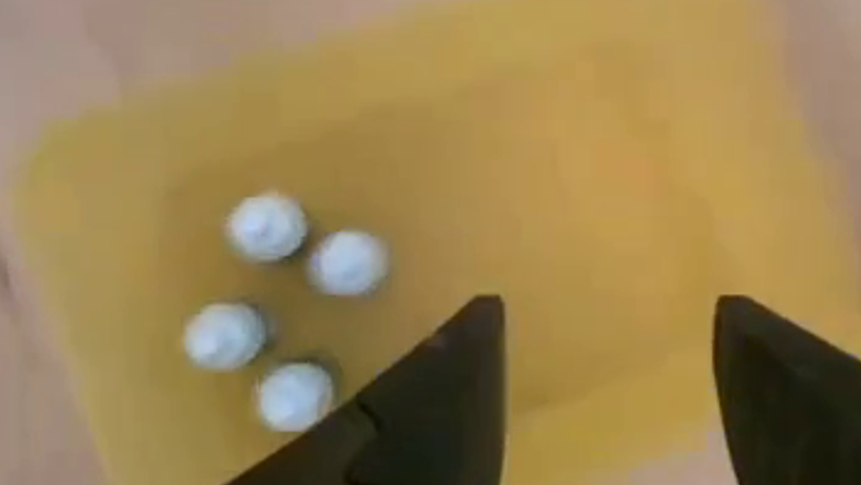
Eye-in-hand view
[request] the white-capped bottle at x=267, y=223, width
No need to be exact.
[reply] From the image, the width of the white-capped bottle at x=267, y=223 is estimated at 2 cm.
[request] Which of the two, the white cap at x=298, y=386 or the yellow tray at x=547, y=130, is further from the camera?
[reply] When the white cap at x=298, y=386 and the yellow tray at x=547, y=130 are compared by camera distance, the farther is the yellow tray.
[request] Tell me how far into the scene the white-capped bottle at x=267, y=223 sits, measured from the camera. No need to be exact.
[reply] The camera is separated from the white-capped bottle at x=267, y=223 by 21 cm.
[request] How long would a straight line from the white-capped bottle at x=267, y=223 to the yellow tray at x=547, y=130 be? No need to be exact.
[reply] Straight-line distance, the white-capped bottle at x=267, y=223 to the yellow tray at x=547, y=130: 10 cm.
